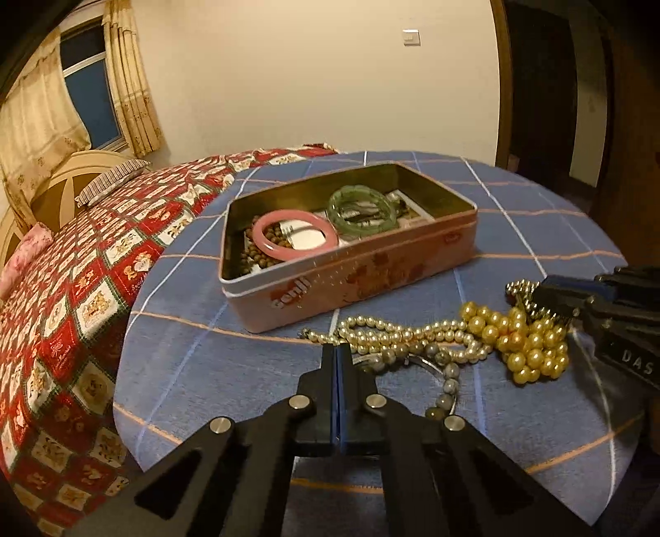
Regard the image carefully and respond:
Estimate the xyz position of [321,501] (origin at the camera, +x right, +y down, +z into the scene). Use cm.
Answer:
(-0.5, 9.6, 8.2)

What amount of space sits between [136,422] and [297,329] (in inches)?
5.28

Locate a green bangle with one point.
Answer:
(363, 210)

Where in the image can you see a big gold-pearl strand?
[519,335]

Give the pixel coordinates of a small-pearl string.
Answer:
(395, 335)

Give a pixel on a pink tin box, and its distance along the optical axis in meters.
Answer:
(371,284), 0.178 meters

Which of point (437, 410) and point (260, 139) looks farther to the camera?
point (260, 139)

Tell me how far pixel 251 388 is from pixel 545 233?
0.326 meters

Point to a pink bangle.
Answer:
(295,241)

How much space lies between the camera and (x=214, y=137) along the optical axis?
189.7 centimetres

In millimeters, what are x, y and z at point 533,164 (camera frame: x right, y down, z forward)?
(1555, -928, 1336)

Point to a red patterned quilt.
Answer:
(83, 289)

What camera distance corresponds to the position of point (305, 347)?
0.526 feet

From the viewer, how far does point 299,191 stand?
0.890 ft

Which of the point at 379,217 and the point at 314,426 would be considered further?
the point at 379,217

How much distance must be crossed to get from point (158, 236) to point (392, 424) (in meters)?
0.431

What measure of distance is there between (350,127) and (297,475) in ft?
5.361

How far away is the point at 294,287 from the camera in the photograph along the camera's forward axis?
15.9cm

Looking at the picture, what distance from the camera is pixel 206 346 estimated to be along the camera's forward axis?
16.1 centimetres

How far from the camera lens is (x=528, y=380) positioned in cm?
10.6

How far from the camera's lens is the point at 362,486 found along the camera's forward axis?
8.6cm

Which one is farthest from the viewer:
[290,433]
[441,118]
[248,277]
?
[441,118]

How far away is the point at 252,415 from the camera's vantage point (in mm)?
121
